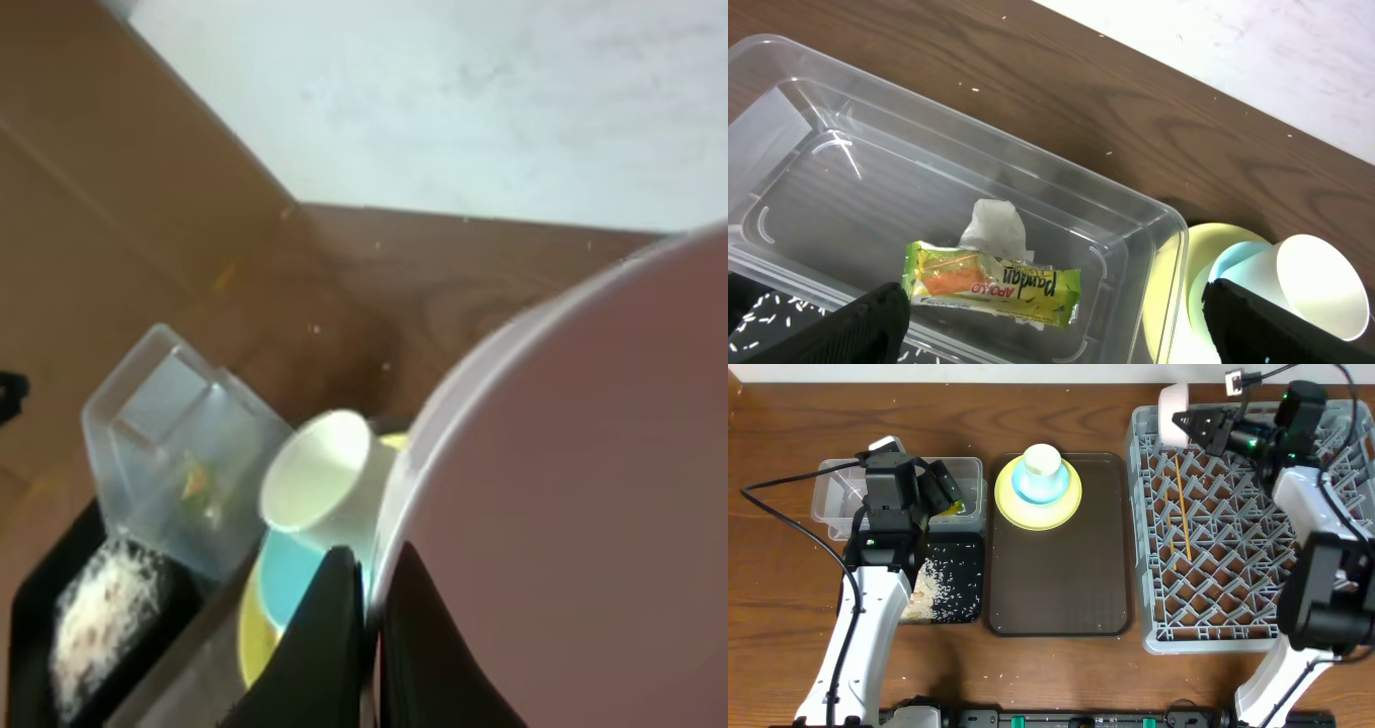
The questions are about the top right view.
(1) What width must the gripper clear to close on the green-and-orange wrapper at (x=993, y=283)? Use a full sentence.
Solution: For the green-and-orange wrapper at (x=993, y=283), the width is 3.9 cm.
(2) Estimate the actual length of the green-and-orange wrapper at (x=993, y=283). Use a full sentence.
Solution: Judging from the image, the green-and-orange wrapper at (x=993, y=283) is about 13.1 cm long.
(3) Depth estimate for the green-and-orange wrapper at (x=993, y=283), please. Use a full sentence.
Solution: Seen from the camera, the green-and-orange wrapper at (x=993, y=283) lies at a depth of 24.2 cm.
